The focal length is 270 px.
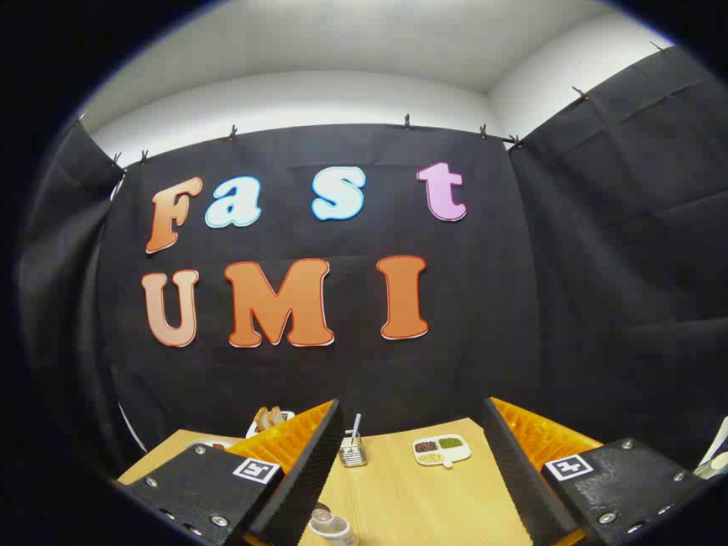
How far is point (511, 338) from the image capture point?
2.783 feet

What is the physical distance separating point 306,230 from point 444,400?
31.28 inches

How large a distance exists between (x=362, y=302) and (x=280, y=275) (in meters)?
0.28

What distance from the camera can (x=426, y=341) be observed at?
32.72 inches

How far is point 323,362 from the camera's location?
0.79 metres

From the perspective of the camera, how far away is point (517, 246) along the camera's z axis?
0.95 meters

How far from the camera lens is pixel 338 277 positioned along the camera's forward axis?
2.801ft

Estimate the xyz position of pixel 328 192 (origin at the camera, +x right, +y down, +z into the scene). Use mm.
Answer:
(-134, -328, 948)

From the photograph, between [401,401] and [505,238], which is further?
[505,238]

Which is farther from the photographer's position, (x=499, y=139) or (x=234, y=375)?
(x=499, y=139)

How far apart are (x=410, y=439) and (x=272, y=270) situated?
0.74 m

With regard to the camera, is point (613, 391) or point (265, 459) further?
point (613, 391)

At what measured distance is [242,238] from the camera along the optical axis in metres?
0.88

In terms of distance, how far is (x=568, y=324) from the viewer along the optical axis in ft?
2.52

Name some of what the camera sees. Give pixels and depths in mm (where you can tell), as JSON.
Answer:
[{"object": "small clear bottle", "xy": [341, 538]}, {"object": "small metal holder", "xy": [353, 452], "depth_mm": 589}, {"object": "wooden table", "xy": [424, 507]}]

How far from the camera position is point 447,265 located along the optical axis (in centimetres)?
90.3

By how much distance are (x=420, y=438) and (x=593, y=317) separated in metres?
0.74

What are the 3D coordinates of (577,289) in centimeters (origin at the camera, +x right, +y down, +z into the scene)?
(73.4, 5.4, 74.8)
